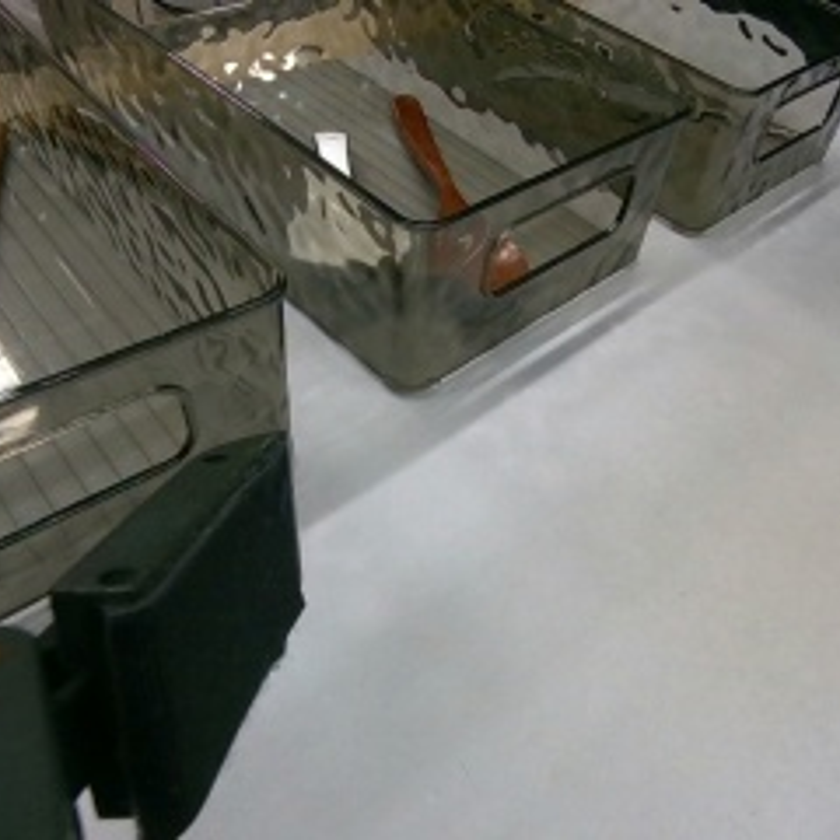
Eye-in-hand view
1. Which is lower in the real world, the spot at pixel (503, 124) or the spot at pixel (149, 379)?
The spot at pixel (503, 124).
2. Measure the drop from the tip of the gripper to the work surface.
~0.124 m.
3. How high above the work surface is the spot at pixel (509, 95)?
~0.039 m.
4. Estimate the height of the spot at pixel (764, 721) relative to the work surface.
~0.000 m.
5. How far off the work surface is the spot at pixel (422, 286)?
~0.053 m.
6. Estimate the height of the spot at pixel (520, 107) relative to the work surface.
~0.037 m.
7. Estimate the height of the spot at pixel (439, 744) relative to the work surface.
~0.000 m.
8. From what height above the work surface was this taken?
~0.210 m.
